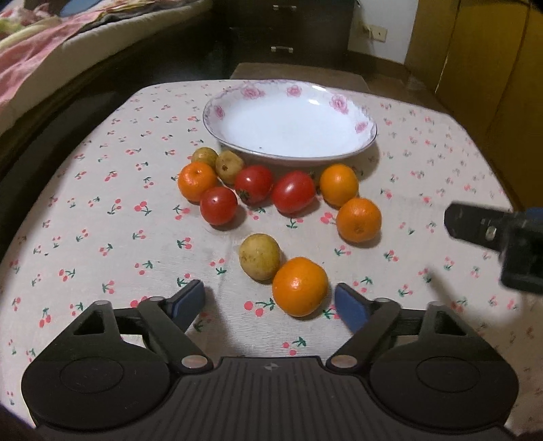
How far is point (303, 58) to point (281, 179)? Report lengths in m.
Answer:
0.992 meters.
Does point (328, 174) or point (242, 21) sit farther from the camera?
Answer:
Point (242, 21).
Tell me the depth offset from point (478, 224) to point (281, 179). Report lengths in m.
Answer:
0.103 meters.
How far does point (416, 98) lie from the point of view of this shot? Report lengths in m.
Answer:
1.058 meters.
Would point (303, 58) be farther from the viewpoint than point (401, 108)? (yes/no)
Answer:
Yes.
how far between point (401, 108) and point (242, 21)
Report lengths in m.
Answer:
0.848 meters.
